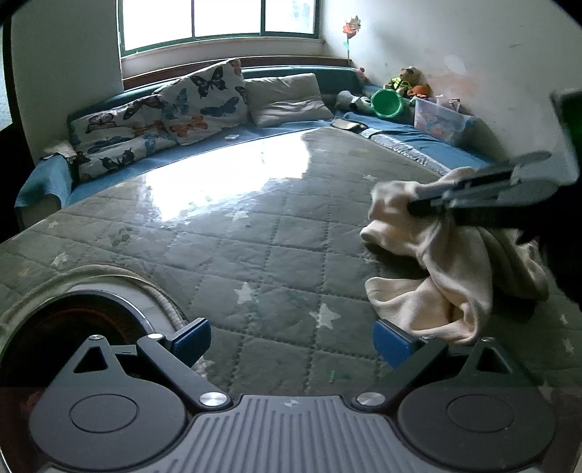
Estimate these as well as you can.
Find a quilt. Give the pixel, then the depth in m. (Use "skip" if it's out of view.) (x=232, y=255), 0.260 meters
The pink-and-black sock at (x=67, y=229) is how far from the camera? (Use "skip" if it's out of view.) skip
